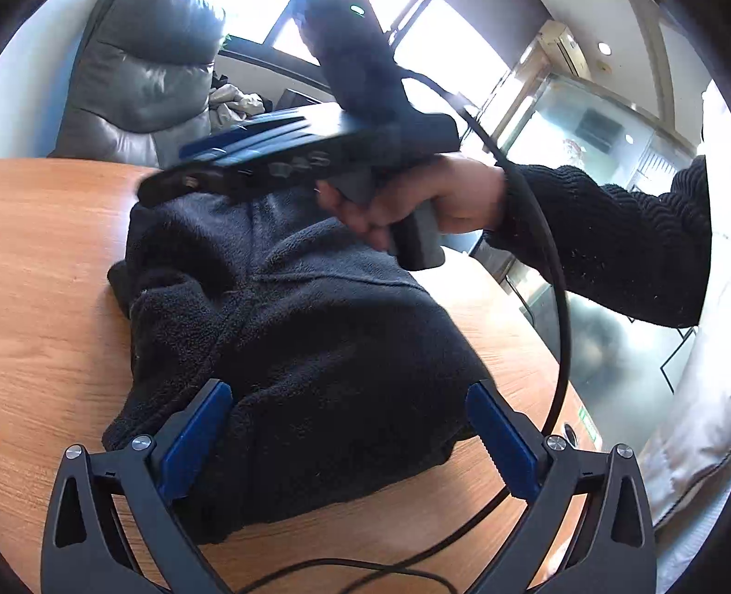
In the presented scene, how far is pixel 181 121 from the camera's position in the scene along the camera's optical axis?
67.6 cm

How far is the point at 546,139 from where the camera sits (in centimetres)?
160.2

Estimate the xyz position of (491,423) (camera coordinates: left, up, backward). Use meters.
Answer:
(-0.045, -0.045, -0.088)

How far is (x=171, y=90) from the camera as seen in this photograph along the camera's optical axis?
1.813ft

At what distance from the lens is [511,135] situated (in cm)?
179.5

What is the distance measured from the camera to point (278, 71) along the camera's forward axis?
3.915 feet

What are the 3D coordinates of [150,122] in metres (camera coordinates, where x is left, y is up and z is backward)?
(0.650, 0.542, -0.560)

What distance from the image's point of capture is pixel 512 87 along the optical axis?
1647 millimetres

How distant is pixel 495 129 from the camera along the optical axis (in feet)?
6.022

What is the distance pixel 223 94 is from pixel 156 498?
1375 mm

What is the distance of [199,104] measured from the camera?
0.694 metres

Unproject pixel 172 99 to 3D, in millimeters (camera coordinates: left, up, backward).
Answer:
(598, 629, -576)

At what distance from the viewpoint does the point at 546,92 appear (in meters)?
1.531
